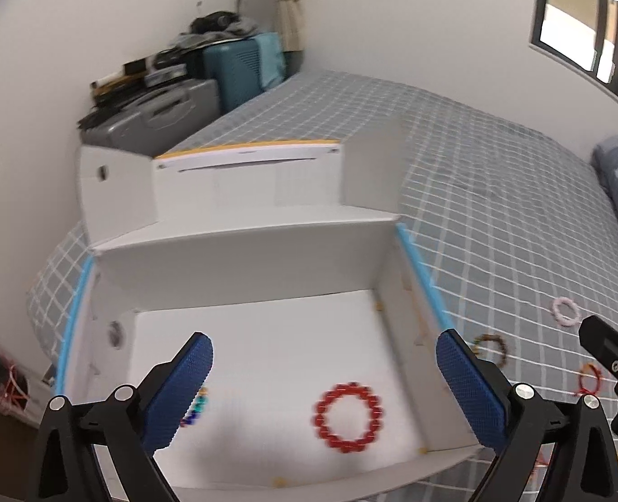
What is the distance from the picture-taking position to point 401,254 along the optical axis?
27.1cm

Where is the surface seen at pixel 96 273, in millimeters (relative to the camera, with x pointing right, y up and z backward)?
(-231, -22, -237)

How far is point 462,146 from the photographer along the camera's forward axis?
0.735m

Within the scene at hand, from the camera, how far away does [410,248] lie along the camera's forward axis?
256 millimetres

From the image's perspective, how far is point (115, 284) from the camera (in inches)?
10.81

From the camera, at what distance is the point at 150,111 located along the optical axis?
62.4 cm

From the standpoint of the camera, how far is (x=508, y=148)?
0.745m

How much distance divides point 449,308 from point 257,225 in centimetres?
27.3

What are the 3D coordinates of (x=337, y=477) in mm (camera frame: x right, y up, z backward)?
(25, -220, -203)

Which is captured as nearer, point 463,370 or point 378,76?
point 463,370

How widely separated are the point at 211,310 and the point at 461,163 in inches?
28.01

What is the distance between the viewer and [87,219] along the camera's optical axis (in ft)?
0.759

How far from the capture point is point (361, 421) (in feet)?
0.800

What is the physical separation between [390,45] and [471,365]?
1.249m

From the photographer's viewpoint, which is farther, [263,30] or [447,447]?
[263,30]

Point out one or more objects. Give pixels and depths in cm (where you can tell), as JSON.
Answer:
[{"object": "red bead bracelet", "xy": [348, 418]}, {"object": "white cardboard box", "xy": [244, 252], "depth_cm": 27.9}, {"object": "multicoloured bead bracelet", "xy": [197, 408]}]

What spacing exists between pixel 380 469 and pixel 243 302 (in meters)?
0.252

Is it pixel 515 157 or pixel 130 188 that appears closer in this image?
pixel 130 188
